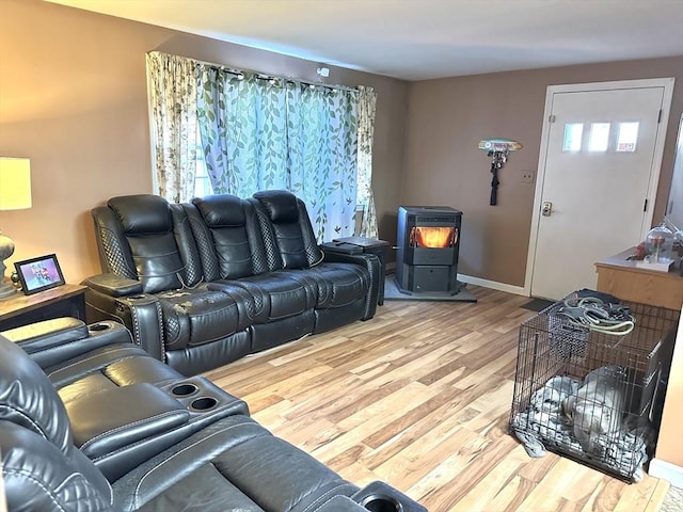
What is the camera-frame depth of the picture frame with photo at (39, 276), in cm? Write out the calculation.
Opposite edges: (18, 279), (60, 267)
Real size across the view ≈ 26.8 cm
Apparent size = √((60 − 18)² + (279 − 267)²) = 44 px
Focal length ≈ 490 px
Distance = focal length × real size ÷ apparent size = 490 × 26.8 ÷ 44 = 298.5 cm
